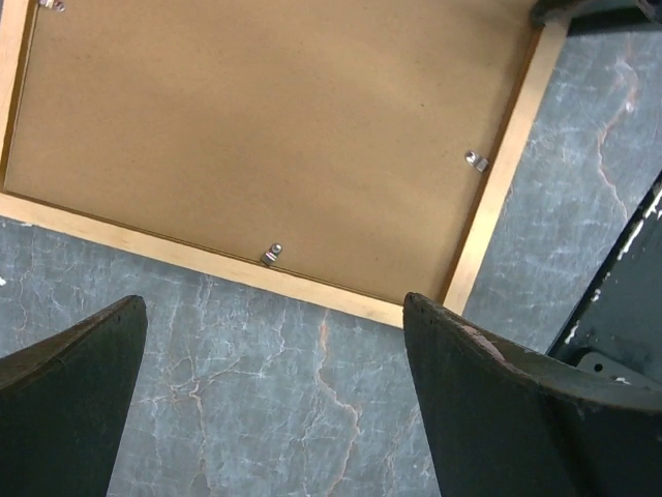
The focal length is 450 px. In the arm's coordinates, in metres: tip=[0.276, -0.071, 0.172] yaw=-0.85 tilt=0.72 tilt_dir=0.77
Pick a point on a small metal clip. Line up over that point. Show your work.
Small metal clip: pixel (275, 249)
Going straight down, the gripper lands at: (285, 240)
Offset right in the picture ≈ -0.007 m
Offset up in the picture ≈ -0.005 m
Picture right, in the arm's axes = (cos(yaw), sin(yaw)) = (cos(-0.85), sin(-0.85)) = (0.660, -0.751)
Picture up, in the arm's axes = (-sin(yaw), cos(yaw)) = (0.751, 0.660)
Move = offset right × picture right + offset up × picture up = -0.007 × (0.660, -0.751) + (-0.005) × (0.751, 0.660) = (-0.008, 0.002) m
Target = tip + move = (0.276, -0.071) + (-0.008, 0.002) = (0.268, -0.069) m
Distance to move = √((-0.008)² + 0.002²) = 0.008 m
Already lined up (within 0.02 m)? 0.008 < 0.02, so yes
